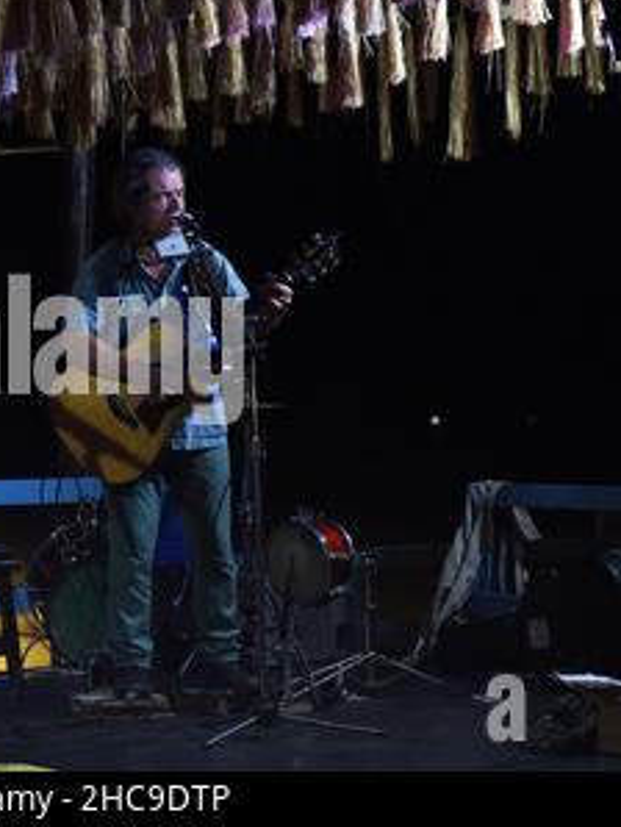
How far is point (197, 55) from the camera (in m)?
8.227
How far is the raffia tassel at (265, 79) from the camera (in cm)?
821.1
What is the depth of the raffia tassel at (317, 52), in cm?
814.1
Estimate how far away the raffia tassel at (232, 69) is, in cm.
811.7
